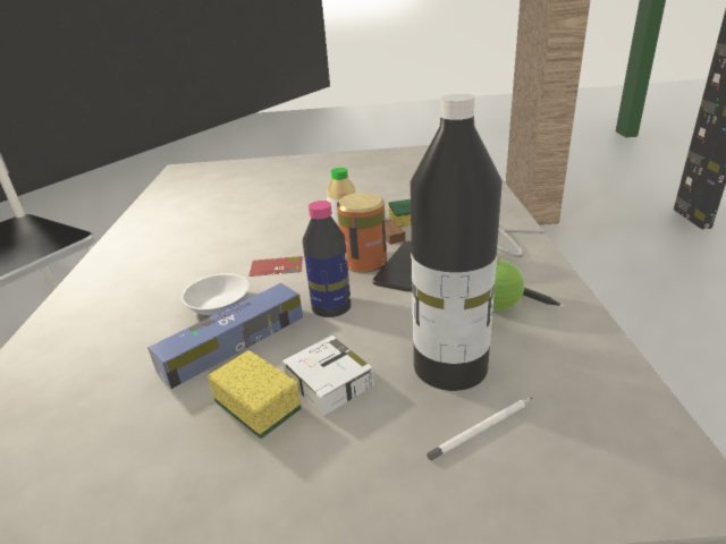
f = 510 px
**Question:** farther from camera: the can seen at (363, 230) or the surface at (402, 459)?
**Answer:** The can seen at (363, 230).

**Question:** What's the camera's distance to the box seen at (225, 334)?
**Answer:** Roughly 635 millimetres.

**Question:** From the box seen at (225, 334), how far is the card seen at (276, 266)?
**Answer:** Roughly 233 millimetres.

